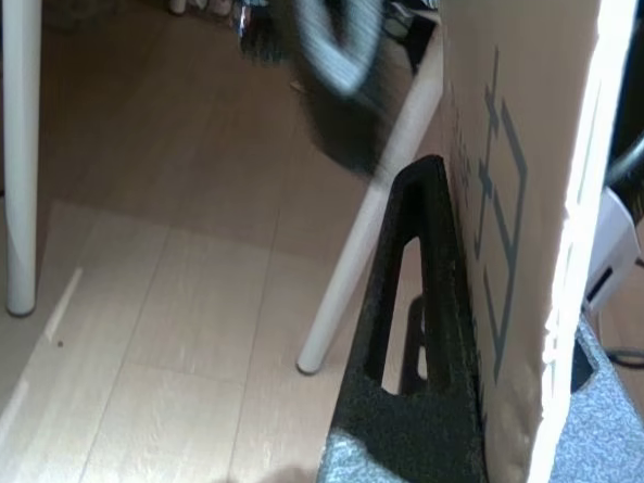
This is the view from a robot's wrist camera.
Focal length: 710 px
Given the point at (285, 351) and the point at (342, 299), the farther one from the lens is the point at (285, 351).
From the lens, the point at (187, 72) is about 5.5ft away.
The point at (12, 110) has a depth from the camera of 2.9ft.
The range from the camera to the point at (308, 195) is 4.9ft.
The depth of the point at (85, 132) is 4.8ft.
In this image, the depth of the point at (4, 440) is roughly 3.3ft.
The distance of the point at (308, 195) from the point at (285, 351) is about 1.3ft.
